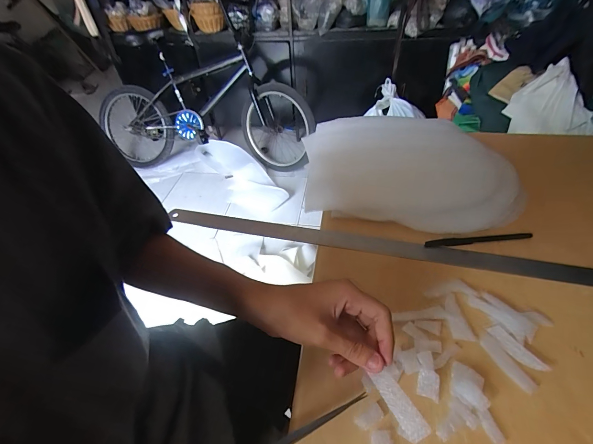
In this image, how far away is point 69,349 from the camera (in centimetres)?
21.9

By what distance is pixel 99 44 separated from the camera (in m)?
1.710

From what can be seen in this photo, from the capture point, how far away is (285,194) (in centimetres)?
162.1

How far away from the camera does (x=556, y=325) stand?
1.078 feet

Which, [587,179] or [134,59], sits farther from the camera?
[134,59]

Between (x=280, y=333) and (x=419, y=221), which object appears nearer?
(x=280, y=333)

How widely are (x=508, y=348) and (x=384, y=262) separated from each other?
160mm

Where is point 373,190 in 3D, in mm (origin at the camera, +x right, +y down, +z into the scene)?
(121, -49, 467)

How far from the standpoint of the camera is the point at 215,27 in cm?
154.4

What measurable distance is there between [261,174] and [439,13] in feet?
4.018

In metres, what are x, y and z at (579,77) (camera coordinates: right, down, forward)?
(0.941, -0.483, 0.992)

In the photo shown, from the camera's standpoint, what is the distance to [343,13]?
1461mm

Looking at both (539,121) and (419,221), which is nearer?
(419,221)

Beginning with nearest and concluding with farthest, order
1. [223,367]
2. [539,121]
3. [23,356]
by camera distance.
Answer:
[23,356] < [223,367] < [539,121]

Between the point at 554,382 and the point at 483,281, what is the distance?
11.9cm

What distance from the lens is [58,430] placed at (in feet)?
0.700

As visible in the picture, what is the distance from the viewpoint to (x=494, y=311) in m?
0.339

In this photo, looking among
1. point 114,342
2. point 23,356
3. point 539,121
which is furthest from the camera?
point 539,121

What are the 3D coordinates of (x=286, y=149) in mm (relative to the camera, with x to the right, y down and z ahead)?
(-59, -435, 1789)

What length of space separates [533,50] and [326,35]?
0.974 meters

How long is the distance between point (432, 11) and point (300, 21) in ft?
2.155

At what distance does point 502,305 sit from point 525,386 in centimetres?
8.4

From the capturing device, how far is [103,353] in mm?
244
